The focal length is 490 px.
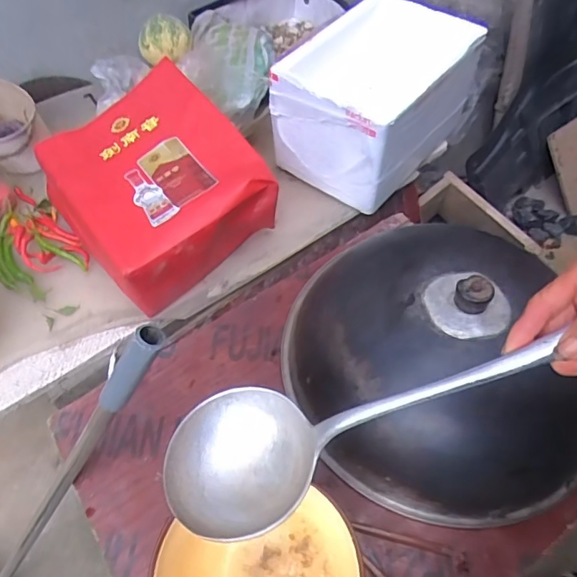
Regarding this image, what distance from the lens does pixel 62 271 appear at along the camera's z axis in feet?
2.900

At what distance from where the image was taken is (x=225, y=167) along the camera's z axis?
2.616 feet

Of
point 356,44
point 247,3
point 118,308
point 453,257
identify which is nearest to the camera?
point 453,257

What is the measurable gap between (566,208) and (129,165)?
117.5 cm

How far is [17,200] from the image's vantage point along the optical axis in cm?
95.0

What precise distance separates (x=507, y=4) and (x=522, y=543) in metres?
1.335

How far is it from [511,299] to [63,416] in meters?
0.522

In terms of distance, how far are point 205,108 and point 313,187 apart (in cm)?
26.2

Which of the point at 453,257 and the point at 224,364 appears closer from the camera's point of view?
the point at 453,257

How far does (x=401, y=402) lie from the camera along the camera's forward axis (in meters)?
0.347

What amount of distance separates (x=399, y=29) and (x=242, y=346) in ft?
2.597

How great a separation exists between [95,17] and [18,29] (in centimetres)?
16.9

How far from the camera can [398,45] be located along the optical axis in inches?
42.15

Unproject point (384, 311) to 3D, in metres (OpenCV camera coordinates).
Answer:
(0.101, 0.024, 0.516)

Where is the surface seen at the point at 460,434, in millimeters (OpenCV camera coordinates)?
(161, 136, 460)

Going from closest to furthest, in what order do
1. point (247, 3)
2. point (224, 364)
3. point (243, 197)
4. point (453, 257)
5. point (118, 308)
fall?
point (453, 257)
point (224, 364)
point (243, 197)
point (118, 308)
point (247, 3)

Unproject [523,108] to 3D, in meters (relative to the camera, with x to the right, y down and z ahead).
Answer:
(0.549, -0.420, 1.148)

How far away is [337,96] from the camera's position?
1.219 metres

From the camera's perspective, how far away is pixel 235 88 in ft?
3.081

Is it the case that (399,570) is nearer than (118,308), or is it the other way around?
(399,570)

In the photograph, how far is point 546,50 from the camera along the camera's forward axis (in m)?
1.086

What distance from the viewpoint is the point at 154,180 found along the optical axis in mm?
819

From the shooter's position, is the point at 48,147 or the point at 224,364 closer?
the point at 224,364
